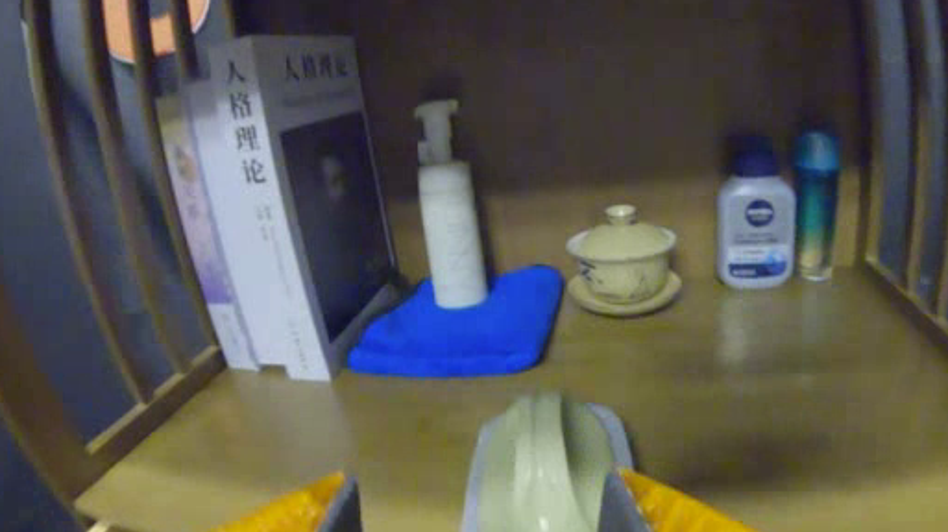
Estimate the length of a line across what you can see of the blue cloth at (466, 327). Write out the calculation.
Actual size ~ 13.9 cm
Opposite edges: (358, 342), (554, 315)
Size in the image = sqrt((554 - 358)**2 + (342 - 315)**2) = 198 px
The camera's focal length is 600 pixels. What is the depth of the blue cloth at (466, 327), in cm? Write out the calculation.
Depth = focal length * actual size / size in the image = 600 * 13.9 / 198 = 42.1 cm
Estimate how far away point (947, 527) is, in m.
0.170
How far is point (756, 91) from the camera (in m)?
0.427
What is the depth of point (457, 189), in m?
0.456
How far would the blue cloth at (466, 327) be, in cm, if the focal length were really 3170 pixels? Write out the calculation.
Depth = focal length * actual size / size in the image = 3170 * 13.9 / 198 = 222.5 cm
